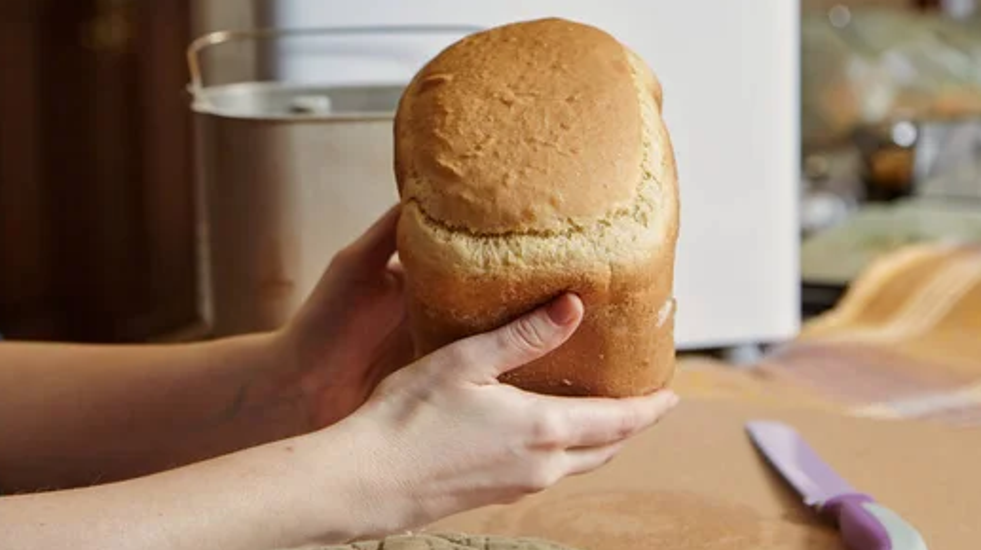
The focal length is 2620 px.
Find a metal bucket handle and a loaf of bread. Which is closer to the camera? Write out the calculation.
Metal bucket handle: at (300, 33), depth ≈ 151.0 cm
Loaf of bread: at (543, 201), depth ≈ 116.8 cm
Compare the depths: 116.8 < 151.0
Closer to the camera: loaf of bread
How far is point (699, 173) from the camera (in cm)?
157.6
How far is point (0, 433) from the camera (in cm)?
138.2
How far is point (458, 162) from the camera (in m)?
1.18
